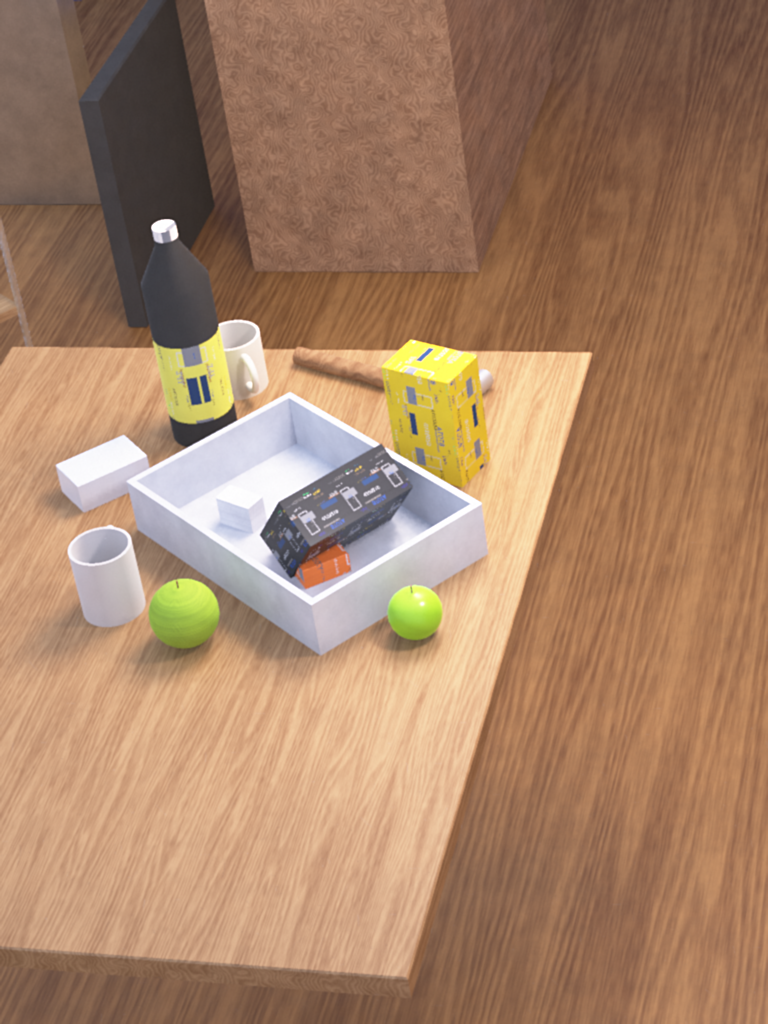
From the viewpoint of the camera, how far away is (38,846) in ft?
8.94

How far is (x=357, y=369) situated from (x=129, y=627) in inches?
22.07

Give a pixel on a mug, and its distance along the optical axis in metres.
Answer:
[107,576], 2.986 metres

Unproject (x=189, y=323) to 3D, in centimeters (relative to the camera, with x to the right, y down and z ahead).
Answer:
(-24.8, -24.0, 321.3)

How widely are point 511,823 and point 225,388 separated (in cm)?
90.6

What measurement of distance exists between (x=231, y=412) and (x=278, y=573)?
336 millimetres

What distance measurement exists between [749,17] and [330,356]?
288.2cm

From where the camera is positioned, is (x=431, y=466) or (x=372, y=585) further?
(x=431, y=466)

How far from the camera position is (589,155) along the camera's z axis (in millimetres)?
5511

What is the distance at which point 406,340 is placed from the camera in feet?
16.34

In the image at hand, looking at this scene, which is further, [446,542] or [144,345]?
[144,345]

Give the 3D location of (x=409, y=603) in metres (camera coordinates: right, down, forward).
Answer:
(0.029, 0.105, 2.896)

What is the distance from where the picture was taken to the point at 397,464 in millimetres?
3107

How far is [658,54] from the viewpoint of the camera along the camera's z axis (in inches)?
231.15

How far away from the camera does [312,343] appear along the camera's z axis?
5.02 meters

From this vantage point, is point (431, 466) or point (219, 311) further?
point (219, 311)

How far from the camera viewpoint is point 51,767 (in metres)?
2.83

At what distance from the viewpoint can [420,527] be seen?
10.189 feet
